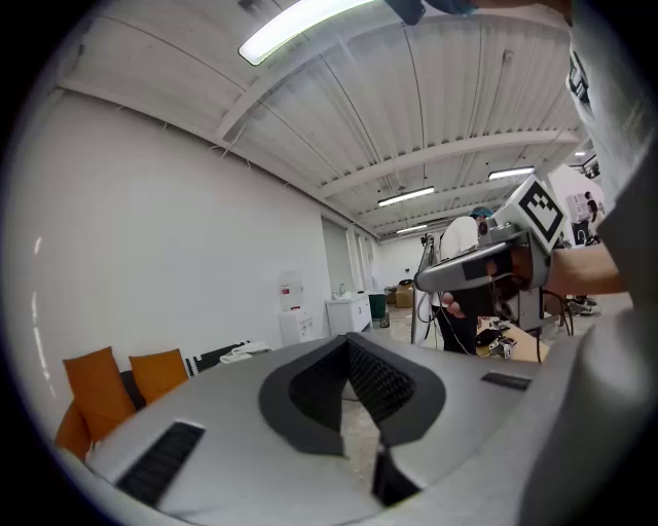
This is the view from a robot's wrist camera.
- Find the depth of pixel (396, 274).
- Approx. 4.64 metres.
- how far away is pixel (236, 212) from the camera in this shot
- Approx. 1.58 metres.
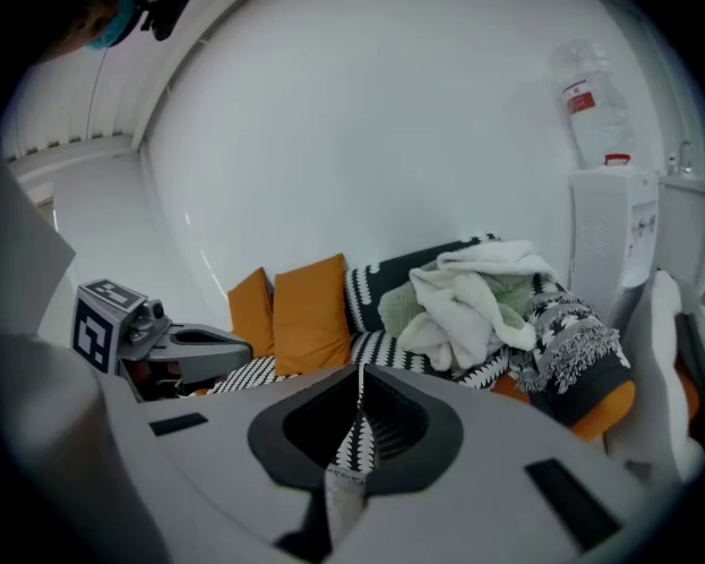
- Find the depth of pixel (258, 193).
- Approx. 0.77 metres.
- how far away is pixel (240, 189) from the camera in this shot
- Approx. 0.79 metres.
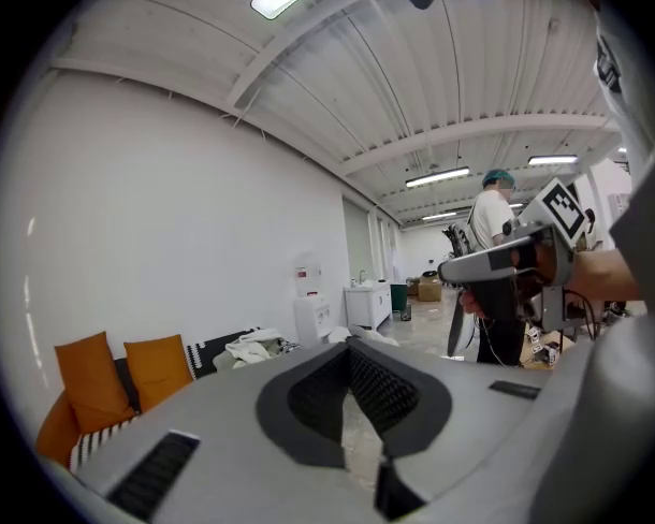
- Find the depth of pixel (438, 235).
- Approx. 4.24 metres.
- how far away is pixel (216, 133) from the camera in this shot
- Approx. 1.20 metres.
